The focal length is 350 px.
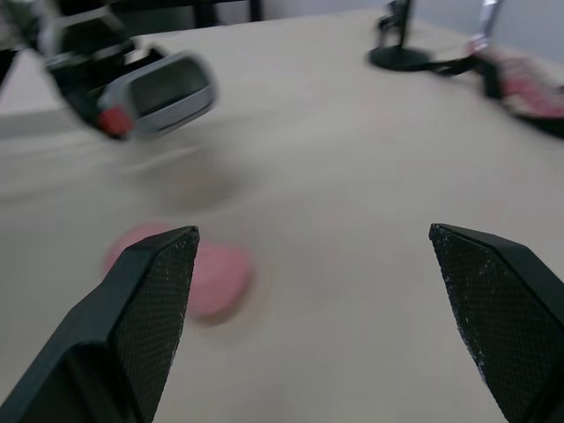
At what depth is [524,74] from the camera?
0.439 metres

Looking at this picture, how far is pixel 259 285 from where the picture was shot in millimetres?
202

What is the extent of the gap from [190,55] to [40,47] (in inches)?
5.55

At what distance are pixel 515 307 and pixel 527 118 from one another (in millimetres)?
405

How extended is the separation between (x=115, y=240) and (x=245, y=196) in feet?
0.329

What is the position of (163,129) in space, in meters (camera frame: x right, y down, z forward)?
(-0.081, -0.057, 0.232)

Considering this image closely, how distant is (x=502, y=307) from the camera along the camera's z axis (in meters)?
0.069

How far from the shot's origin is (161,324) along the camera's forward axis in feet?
0.238

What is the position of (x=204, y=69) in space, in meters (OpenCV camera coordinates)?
(-0.055, -0.101, 0.238)

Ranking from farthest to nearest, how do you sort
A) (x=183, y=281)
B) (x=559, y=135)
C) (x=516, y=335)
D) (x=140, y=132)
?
(x=559, y=135) → (x=140, y=132) → (x=183, y=281) → (x=516, y=335)

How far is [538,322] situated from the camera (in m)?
0.060

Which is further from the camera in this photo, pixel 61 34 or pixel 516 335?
pixel 61 34

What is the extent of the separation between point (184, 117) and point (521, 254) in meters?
0.217

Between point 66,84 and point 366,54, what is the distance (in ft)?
1.635

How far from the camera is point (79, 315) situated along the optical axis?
0.192 feet

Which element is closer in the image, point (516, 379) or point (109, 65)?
point (516, 379)

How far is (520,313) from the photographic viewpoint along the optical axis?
0.211ft

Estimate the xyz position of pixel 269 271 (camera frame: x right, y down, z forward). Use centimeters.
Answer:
(-0.8, 3.6, 21.1)

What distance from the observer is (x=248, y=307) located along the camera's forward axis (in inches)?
7.54

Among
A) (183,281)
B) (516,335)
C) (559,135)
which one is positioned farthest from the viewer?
(559,135)

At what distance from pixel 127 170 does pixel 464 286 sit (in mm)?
307

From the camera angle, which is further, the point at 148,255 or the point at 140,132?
the point at 140,132

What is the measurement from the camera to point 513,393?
66 mm
